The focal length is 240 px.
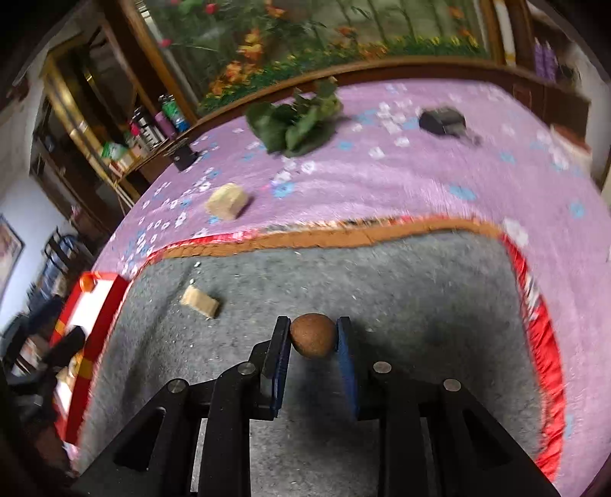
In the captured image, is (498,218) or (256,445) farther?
(498,218)

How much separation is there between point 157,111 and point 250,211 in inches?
62.56

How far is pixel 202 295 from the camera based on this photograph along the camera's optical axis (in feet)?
0.506

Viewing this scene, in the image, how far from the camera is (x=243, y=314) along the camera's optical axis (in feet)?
0.515

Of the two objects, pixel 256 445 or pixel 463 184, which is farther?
pixel 463 184

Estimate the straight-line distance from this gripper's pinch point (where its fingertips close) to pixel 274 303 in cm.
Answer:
3.7

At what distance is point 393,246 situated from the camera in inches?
5.63

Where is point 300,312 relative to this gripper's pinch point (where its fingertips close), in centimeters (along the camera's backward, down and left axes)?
(-1.4, -0.6, 0.8)

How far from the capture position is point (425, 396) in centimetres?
6.1

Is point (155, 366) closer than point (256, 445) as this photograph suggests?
No

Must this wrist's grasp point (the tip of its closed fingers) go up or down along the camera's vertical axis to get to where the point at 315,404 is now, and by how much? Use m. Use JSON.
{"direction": "down", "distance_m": 0.038}

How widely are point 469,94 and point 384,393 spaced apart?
477 mm

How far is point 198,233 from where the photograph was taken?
24.5cm

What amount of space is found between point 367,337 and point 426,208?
0.106 m

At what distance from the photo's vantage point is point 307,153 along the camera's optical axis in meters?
0.273

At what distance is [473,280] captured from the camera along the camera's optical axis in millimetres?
112

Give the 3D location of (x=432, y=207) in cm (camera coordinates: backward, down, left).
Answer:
(-15.8, -4.2, -9.1)

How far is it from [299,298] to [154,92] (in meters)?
1.793

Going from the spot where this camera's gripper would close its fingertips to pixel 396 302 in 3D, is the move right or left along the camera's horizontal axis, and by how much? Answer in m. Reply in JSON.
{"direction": "right", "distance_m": 0.047}

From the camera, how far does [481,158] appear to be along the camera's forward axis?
0.575 ft

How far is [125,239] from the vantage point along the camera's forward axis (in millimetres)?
365

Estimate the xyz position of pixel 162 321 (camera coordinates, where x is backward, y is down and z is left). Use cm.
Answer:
(-18.1, 5.3, 13.8)

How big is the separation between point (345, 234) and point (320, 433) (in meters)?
0.125

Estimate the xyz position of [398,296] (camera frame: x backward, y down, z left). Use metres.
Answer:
(-0.127, 0.019, -0.049)

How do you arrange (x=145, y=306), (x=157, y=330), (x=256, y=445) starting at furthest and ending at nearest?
(x=145, y=306) > (x=157, y=330) > (x=256, y=445)

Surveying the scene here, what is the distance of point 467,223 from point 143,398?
0.279m

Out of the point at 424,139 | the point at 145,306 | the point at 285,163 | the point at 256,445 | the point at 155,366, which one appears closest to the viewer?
the point at 256,445
